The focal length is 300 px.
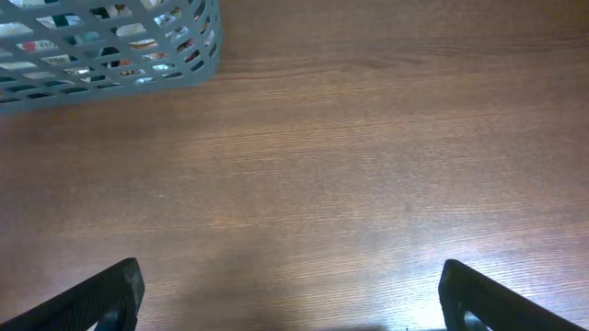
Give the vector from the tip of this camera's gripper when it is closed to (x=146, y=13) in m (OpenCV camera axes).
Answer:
(-0.107, -0.147, 0.125)

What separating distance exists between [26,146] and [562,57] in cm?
67.8

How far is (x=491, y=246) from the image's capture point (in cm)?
33.3

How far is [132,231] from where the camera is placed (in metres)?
0.34

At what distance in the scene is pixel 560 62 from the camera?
37.4 cm

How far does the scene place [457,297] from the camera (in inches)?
3.34

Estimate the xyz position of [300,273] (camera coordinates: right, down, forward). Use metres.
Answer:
(0.010, 0.121, 0.330)

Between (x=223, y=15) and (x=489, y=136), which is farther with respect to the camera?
(x=223, y=15)

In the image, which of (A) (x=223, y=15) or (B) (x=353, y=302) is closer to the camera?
(B) (x=353, y=302)

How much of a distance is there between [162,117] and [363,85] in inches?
9.89

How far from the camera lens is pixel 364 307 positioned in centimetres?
32.3

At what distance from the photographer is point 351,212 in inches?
13.46

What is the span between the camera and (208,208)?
345 millimetres

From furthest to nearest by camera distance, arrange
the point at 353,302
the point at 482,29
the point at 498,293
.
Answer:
the point at 482,29, the point at 353,302, the point at 498,293

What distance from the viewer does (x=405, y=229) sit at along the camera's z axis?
33.8 cm

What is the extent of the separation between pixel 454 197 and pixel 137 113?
1.288 ft

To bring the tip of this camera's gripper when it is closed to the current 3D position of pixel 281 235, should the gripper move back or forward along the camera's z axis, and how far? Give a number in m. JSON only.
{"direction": "forward", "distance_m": 0.243}

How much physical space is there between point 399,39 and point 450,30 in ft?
0.22

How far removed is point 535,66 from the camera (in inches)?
14.69

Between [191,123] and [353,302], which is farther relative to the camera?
[191,123]

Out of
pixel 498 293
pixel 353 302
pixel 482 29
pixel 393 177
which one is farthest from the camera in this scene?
pixel 482 29

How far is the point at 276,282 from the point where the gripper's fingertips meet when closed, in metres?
0.25

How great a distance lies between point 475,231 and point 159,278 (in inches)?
14.14

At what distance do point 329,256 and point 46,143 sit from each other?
0.37 meters

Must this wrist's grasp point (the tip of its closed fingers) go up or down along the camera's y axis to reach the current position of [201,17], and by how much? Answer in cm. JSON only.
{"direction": "up", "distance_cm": 16.7}

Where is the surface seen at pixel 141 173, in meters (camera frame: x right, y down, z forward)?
(-0.179, 0.011, 0.354)

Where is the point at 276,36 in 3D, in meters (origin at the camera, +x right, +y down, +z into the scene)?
(-0.020, -0.166, 0.385)
